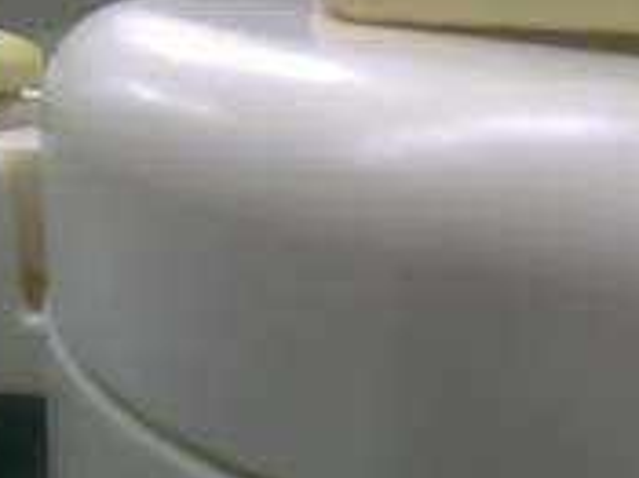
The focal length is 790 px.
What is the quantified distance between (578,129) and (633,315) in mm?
10

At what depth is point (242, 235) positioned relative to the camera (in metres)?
0.044

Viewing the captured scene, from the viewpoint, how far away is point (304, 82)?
1.82 inches

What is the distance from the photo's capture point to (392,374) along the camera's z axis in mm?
43

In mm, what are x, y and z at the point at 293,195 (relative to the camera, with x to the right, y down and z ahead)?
(-1, -2, 43)

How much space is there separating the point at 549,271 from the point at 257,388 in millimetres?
18

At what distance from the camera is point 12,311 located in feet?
0.218

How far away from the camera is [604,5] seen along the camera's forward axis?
0.055 m

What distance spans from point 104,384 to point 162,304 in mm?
10

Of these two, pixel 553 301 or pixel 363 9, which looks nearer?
pixel 553 301

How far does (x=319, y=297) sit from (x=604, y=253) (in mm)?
15

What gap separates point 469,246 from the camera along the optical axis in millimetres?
40

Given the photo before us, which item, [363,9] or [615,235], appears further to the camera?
[363,9]

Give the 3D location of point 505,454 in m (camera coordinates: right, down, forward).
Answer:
(0.010, 0.012, 0.043)

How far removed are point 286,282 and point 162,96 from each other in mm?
14

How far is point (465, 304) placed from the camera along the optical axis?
41mm

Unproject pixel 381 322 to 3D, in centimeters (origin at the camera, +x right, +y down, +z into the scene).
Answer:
(0.3, 0.5, 4.2)

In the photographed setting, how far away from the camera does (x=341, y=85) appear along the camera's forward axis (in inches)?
1.80

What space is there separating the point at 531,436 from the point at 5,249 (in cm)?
4.5

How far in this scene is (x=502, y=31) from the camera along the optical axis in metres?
0.059
